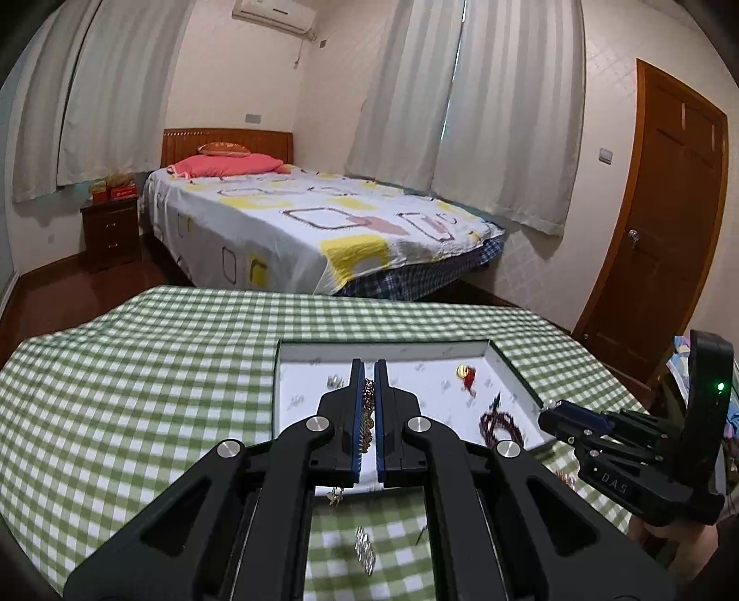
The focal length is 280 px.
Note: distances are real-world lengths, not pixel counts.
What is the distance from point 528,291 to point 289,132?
8.587ft

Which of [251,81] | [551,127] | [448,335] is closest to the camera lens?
[448,335]

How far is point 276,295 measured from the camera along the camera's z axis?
55.2 cm

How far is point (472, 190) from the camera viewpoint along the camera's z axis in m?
1.614

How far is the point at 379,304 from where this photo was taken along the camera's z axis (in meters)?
0.588

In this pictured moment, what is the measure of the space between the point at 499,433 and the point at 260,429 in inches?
11.03

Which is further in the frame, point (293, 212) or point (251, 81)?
point (251, 81)

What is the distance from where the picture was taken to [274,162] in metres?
2.001

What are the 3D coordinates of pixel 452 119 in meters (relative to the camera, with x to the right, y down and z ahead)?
(0.547, -1.182, 1.568)

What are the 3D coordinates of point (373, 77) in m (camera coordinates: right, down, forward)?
(0.030, -1.678, 1.691)

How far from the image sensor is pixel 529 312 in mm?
685

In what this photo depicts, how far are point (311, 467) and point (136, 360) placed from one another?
0.385m

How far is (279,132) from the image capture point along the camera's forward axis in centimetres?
239.0

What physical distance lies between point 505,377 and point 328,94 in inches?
108.19

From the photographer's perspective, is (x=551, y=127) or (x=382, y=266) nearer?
(x=382, y=266)

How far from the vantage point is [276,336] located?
432 millimetres

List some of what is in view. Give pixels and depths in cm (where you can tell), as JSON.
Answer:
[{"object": "shallow white box", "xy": [296, 370], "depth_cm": 35.3}, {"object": "bed", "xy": [300, 222], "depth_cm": 72.6}, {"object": "gold chain", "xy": [368, 416]}, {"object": "green checked cloth", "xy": [139, 393], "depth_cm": 24.7}]

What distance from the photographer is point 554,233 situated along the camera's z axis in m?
1.390
